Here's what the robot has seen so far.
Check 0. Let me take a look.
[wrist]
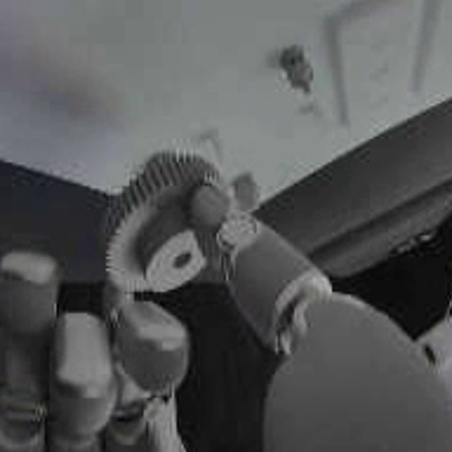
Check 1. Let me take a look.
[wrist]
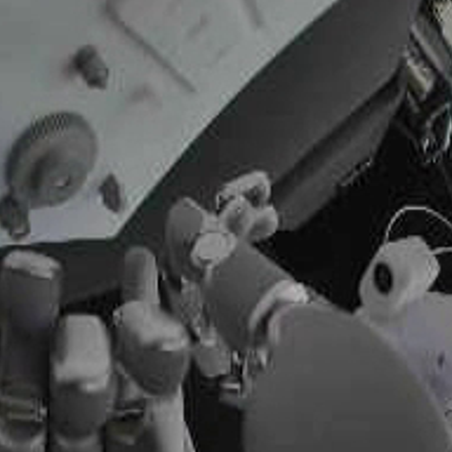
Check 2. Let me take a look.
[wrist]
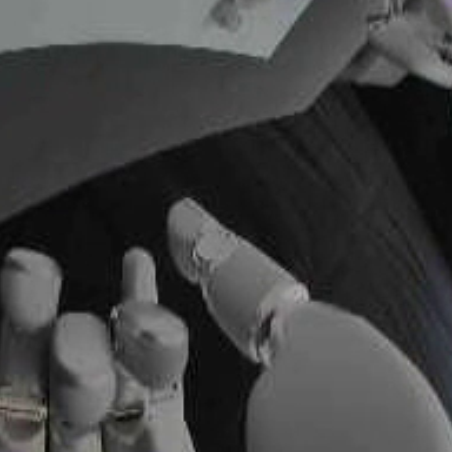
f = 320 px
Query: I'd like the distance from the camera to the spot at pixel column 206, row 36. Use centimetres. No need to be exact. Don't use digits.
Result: twenty-nine centimetres
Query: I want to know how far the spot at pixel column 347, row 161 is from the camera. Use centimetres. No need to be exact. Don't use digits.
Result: two hundred five centimetres
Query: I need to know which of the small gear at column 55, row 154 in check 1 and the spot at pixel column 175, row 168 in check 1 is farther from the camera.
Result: the spot at pixel column 175, row 168 in check 1
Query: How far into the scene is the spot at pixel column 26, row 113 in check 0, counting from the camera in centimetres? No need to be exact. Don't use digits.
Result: thirteen centimetres
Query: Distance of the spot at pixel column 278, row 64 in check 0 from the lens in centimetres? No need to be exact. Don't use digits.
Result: eighteen centimetres
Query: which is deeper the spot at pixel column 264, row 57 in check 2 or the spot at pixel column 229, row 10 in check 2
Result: the spot at pixel column 264, row 57 in check 2
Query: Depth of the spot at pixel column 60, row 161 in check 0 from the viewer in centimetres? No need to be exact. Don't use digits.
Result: seventeen centimetres
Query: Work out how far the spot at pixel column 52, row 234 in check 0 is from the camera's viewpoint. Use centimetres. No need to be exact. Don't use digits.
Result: twenty-three centimetres
